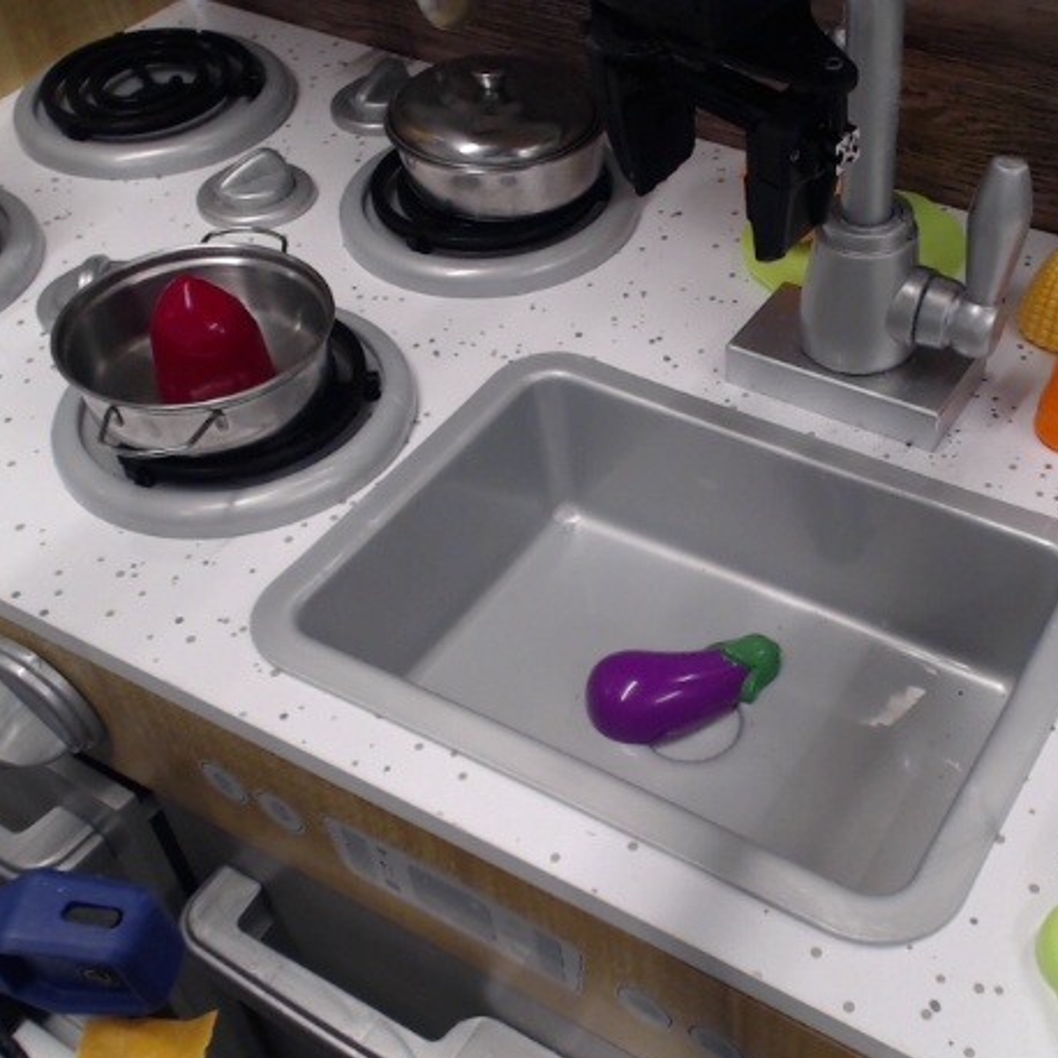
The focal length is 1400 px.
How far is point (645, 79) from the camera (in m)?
0.42
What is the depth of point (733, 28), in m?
0.38
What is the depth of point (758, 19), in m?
0.39
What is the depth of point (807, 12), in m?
0.39
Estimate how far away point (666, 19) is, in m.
0.39
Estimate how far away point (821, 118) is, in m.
0.38
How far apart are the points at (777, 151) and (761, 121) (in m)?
0.01
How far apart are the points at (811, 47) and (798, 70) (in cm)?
1.1
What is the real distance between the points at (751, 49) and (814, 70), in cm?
2.0
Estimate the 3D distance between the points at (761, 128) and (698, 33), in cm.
3.0
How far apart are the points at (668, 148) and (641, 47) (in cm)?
4.0
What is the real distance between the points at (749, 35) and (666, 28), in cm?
2.4
